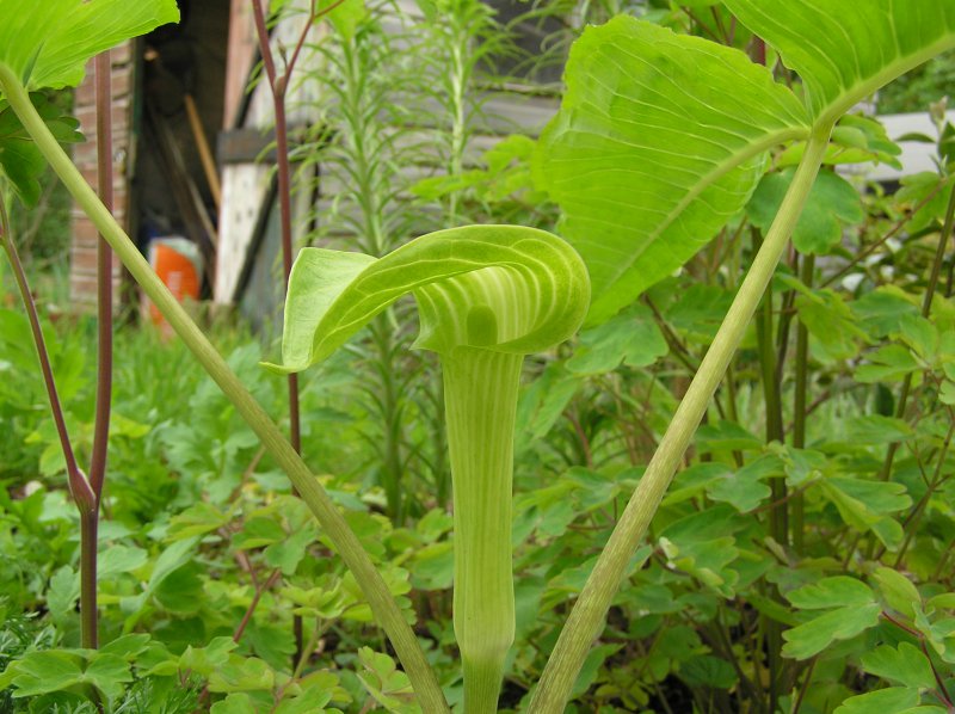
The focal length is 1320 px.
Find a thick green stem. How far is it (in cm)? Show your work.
Position in the image: (801, 404)
Edge pixels: (796, 552), (806, 256)
Size in the image = sqrt((806 - 796)^2 + (552 - 256)^2) = 296 px
Real size: about 23.9 cm
Depth = focal length * real size / size in the image = 1320 * 23.9 / 296 = 106.6 cm
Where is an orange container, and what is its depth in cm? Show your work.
Position in the image: (174, 271)
Edge pixels: (167, 332), (178, 238)
Size in the image = sqrt((178 - 167)^2 + (332 - 238)^2) = 95 px
Real size: about 29.3 cm
Depth = focal length * real size / size in the image = 1320 * 29.3 / 95 = 407.1 cm
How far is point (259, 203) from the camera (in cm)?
312.4
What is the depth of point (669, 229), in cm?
85.2
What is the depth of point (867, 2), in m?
0.688
